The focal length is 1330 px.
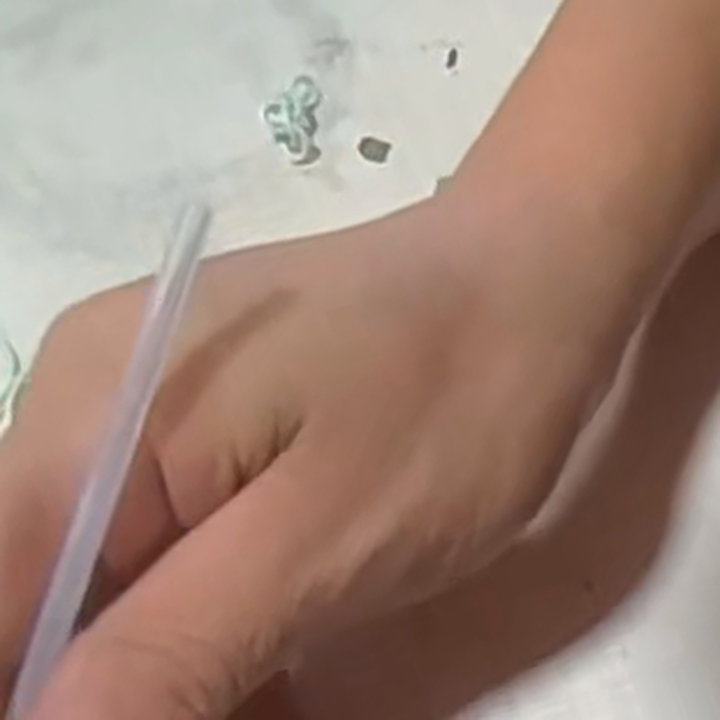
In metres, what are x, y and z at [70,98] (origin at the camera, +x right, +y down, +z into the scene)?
(-0.075, -0.068, 0.349)

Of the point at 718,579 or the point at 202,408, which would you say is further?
the point at 718,579

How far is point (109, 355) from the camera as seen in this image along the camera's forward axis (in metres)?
0.173

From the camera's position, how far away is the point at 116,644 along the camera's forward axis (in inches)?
6.77

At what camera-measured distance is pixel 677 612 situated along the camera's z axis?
24.4cm

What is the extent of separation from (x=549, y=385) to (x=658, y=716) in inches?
2.95

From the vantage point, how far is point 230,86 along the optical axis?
35.0cm

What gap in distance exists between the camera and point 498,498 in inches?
7.36

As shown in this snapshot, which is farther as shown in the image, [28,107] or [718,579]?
[28,107]

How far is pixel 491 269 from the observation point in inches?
7.65

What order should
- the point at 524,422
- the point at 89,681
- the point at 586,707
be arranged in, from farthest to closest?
the point at 586,707 → the point at 524,422 → the point at 89,681

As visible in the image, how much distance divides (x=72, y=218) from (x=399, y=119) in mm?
84

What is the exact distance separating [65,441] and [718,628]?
13.0 centimetres

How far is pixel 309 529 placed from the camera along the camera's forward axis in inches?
6.92

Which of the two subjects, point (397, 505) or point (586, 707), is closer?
point (397, 505)

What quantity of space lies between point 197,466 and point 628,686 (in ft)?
0.338

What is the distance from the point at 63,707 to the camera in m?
0.168

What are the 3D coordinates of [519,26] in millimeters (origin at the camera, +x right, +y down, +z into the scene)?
(41, -87, 346)

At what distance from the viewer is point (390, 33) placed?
35.1 centimetres

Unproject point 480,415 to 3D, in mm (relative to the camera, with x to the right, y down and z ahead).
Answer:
(17, 8, 186)

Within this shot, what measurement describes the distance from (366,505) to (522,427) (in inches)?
1.07

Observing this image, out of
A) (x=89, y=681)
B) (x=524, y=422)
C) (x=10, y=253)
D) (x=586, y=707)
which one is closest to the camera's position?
(x=89, y=681)

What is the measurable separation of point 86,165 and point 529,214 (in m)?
0.161
